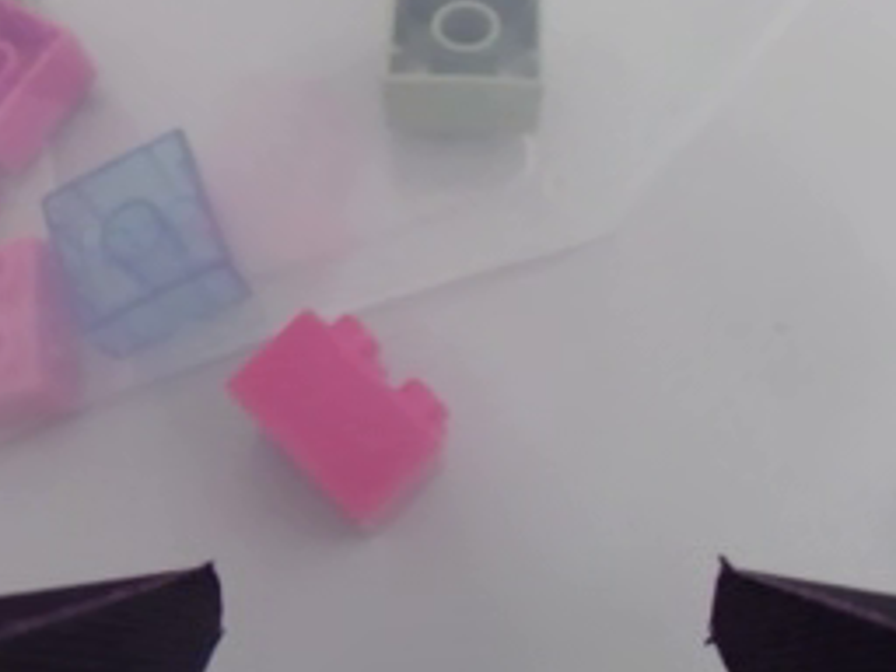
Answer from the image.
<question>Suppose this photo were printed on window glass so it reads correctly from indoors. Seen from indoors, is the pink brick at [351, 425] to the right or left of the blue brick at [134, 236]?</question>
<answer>right</answer>
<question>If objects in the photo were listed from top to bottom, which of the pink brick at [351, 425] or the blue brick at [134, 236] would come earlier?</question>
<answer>the blue brick</answer>
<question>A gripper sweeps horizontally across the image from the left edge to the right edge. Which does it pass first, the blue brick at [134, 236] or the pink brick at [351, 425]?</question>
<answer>the blue brick</answer>
